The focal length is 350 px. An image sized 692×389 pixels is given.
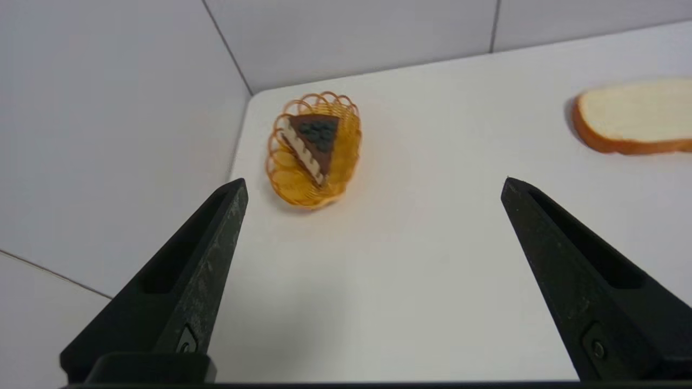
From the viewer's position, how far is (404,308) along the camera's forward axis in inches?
13.79

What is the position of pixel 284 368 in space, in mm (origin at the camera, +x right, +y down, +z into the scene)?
(-60, 169, 342)

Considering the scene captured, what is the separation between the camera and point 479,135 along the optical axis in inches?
17.87

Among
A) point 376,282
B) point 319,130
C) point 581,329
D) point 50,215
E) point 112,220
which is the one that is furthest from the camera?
point 319,130

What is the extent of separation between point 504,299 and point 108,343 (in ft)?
1.130

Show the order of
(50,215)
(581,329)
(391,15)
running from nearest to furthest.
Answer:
(581,329) → (50,215) → (391,15)

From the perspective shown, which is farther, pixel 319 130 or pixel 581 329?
pixel 319 130

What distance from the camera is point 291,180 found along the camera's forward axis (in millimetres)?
418

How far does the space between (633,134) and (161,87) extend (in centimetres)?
52.8

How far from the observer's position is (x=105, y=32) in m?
0.319

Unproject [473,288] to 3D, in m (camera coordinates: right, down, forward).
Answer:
(0.128, 0.092, 0.348)

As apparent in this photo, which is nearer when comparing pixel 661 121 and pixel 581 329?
pixel 581 329

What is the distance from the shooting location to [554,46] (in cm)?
51.9

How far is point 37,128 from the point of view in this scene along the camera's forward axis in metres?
0.251

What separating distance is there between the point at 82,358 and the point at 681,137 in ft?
1.713

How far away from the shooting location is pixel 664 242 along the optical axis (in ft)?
1.102

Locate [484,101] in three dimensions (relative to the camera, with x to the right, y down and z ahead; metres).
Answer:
(0.194, -0.133, 0.484)

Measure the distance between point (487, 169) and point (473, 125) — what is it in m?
0.075

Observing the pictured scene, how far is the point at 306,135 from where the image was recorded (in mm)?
416

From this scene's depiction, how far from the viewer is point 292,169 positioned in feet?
1.411

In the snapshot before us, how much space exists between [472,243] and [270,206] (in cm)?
25.1

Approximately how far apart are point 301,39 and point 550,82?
365 mm

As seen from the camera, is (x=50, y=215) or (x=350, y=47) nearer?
(x=50, y=215)
